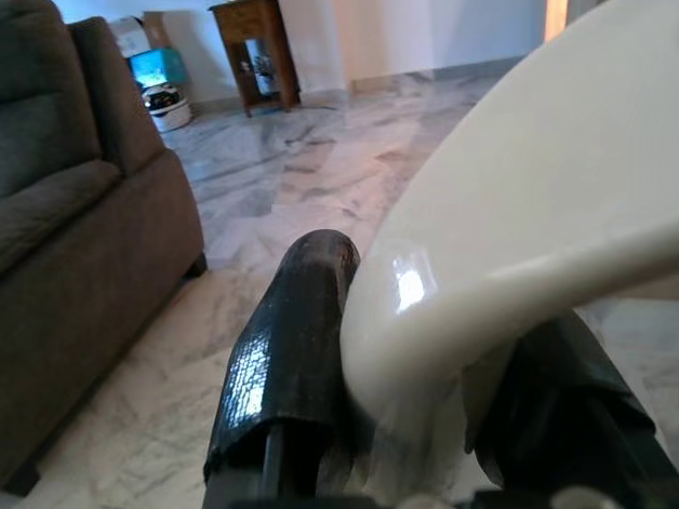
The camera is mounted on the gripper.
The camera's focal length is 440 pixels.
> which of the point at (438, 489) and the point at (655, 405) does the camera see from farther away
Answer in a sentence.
Between the point at (438, 489) and the point at (655, 405), the object deeper in the scene is the point at (655, 405).
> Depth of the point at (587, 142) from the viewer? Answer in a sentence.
The z-distance from the camera to the point at (587, 142) is 57 mm.
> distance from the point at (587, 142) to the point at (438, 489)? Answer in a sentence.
Between the point at (587, 142) and the point at (438, 489), the distance is 59 mm.
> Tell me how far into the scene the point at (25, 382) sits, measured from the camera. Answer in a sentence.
As far as I can tell, the point at (25, 382) is 940 mm from the camera.
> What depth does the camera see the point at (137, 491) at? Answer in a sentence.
Relative to the camera, the point at (137, 491) sits at a depth of 968 mm.
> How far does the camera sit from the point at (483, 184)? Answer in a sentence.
Seen from the camera, the point at (483, 184) lies at a depth of 68 mm.
